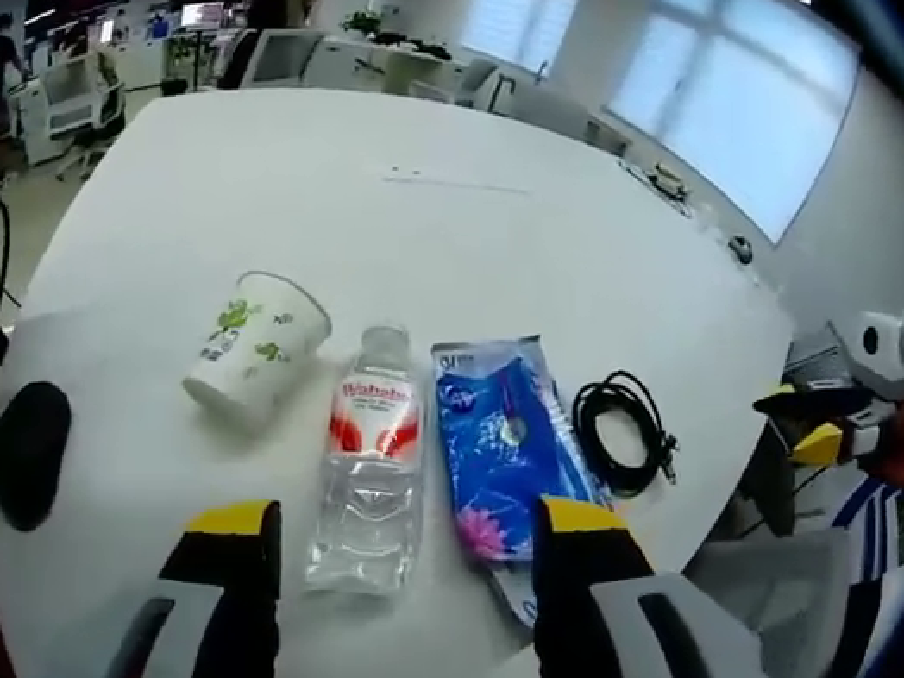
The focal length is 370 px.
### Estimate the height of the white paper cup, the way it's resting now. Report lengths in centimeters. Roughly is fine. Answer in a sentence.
The white paper cup stands 6 centimetres high.

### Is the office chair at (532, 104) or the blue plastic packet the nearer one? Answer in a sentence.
The nearer to the camera, of the office chair at (532, 104) and the blue plastic packet, is the blue plastic packet.

